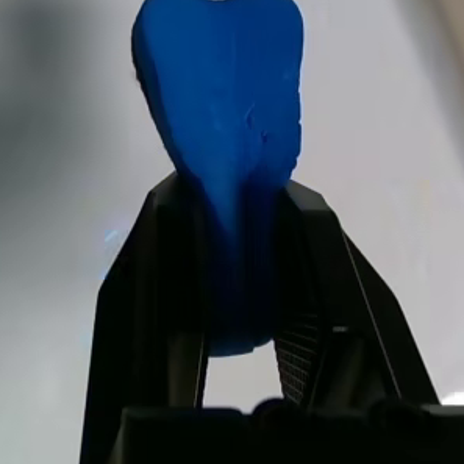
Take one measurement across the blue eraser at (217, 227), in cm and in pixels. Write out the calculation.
Physical size ≈ 6.7 cm
Endpoints: (217, 0), (217, 353)
Apparent size = 353 − 0 = 353 px
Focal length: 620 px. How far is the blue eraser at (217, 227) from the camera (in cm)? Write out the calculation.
Distance from the camera = focal length × physical size ÷ apparent size = 620 × 6.7 ÷ 353 = 11.8 cm
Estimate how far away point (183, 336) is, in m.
0.086
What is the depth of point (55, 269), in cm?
21.8
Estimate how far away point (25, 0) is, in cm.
23.5
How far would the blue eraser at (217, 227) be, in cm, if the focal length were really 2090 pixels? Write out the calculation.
Distance from the camera = focal length × physical size ÷ apparent size = 2090 × 6.7 ÷ 353 = 39.7 cm
